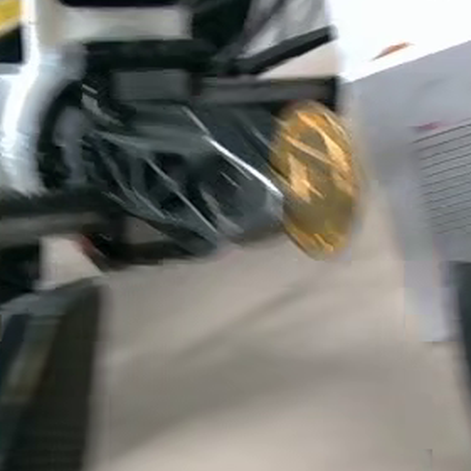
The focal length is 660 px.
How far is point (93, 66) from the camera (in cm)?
18.1
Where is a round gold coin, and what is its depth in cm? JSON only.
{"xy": [312, 155], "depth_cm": 10.0}
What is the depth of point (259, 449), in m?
0.32
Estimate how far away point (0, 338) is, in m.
0.07
